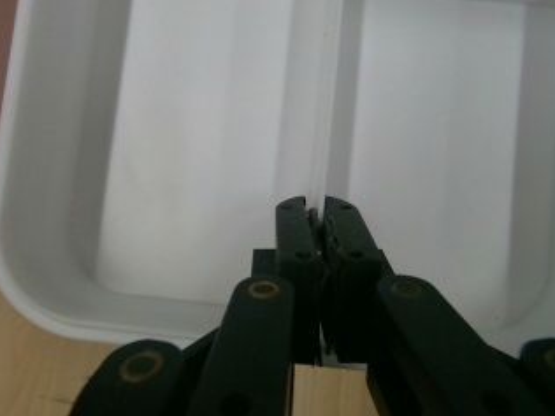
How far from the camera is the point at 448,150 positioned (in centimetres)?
20.5

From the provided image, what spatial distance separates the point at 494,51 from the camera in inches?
8.20

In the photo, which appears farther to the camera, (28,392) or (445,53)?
(28,392)

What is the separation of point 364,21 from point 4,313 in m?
0.325

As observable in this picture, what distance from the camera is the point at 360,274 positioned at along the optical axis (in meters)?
0.079

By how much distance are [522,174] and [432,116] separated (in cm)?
5.6

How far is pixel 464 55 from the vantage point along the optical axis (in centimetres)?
20.9

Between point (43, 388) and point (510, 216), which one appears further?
point (43, 388)

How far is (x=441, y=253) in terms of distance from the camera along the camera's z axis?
7.91 inches

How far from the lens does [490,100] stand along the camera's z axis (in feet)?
0.677

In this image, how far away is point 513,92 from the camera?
8.12 inches

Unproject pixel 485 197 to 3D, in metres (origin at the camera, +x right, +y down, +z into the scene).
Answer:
(0.111, -0.006, 0.203)

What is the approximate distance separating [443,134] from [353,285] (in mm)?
157

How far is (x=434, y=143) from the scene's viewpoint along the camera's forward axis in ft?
0.675

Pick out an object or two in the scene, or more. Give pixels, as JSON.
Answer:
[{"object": "white tray", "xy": [192, 129]}, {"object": "divider", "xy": [324, 102]}]

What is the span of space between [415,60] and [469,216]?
90 millimetres

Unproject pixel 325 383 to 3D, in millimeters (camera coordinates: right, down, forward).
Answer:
(33, 122, 264)
